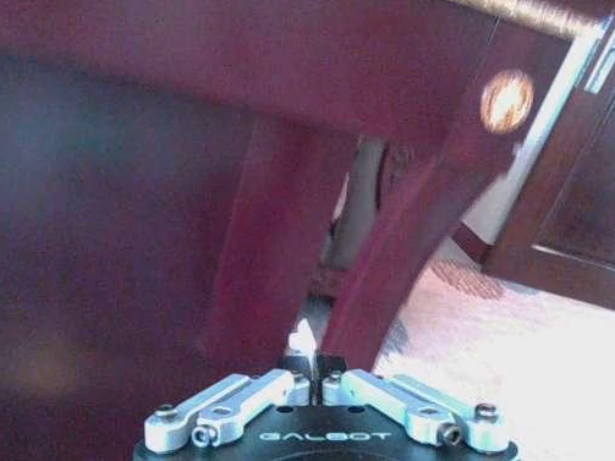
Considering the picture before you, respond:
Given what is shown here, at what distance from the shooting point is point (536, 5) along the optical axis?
1.183 feet

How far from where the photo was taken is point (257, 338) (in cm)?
95.3

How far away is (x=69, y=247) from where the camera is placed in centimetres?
64.4

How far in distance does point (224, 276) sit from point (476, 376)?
2.722 ft

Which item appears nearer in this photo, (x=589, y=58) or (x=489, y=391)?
(x=489, y=391)

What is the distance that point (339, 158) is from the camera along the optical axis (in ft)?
2.719

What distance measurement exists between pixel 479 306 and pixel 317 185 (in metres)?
1.133

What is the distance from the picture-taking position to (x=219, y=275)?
87.4 cm

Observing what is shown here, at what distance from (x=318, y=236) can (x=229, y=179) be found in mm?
211

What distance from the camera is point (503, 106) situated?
1.288 feet

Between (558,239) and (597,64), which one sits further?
(558,239)

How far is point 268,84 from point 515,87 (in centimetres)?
19.4

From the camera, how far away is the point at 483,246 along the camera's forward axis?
6.845 ft

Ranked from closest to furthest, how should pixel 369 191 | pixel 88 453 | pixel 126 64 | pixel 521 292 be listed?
pixel 126 64 → pixel 88 453 → pixel 369 191 → pixel 521 292

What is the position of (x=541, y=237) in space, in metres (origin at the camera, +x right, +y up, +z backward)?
(0.938, -0.031, -1.962)

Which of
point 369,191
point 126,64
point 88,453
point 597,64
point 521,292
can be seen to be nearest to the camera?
point 126,64

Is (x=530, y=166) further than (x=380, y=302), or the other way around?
(x=530, y=166)

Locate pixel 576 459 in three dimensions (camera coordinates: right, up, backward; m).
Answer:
(0.642, -0.547, -1.136)

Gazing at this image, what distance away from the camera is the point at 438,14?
356mm

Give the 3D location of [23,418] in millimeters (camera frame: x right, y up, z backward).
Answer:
(-436, -289, -697)

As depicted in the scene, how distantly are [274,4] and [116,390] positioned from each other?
27.88 inches

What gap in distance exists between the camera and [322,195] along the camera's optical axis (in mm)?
851

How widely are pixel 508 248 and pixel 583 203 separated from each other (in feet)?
1.056
